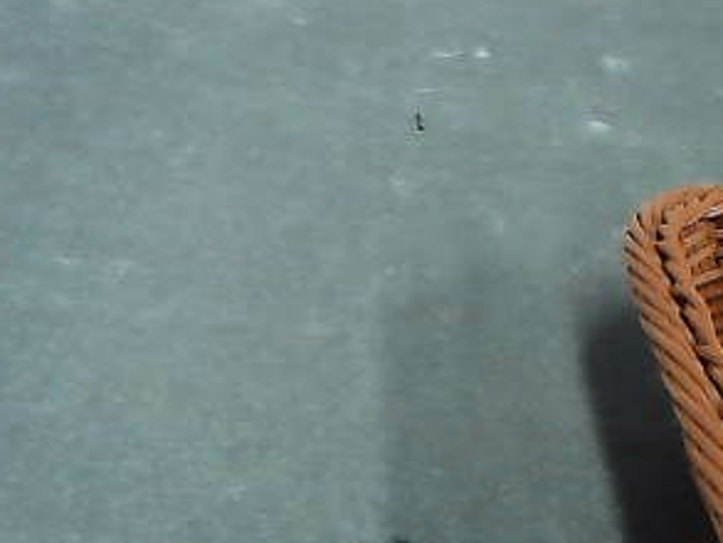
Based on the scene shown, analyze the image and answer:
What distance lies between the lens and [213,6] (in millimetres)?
577

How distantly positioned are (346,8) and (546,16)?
0.108 m

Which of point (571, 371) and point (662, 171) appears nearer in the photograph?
point (571, 371)

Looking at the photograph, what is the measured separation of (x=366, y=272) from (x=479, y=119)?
0.441 ft

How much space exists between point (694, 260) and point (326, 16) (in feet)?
1.063

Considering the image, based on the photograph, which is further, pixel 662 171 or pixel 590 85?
pixel 590 85

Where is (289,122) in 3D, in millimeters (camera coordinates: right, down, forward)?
(-30, -63, 474)

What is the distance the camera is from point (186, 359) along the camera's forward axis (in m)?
0.339

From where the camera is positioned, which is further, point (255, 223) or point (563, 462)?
point (255, 223)

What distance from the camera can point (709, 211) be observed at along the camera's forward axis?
304 millimetres

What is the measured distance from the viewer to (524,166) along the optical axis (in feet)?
1.503

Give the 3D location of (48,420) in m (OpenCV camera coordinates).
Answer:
(-0.087, 0.041, 0.312)

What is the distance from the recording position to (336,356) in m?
0.346

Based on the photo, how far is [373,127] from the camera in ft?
1.569

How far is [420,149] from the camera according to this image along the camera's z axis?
1.523 ft

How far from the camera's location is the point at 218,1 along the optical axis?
0.581 metres

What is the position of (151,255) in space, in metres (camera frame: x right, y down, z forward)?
(-0.071, -0.005, 0.383)

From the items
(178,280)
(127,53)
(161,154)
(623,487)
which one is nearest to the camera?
(623,487)

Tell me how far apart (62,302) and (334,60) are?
22.0 centimetres

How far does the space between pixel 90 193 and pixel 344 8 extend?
0.224 metres

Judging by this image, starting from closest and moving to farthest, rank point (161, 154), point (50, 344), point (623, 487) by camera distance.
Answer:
point (623, 487), point (50, 344), point (161, 154)

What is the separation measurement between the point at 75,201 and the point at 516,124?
0.193m

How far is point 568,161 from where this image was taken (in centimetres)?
46.5
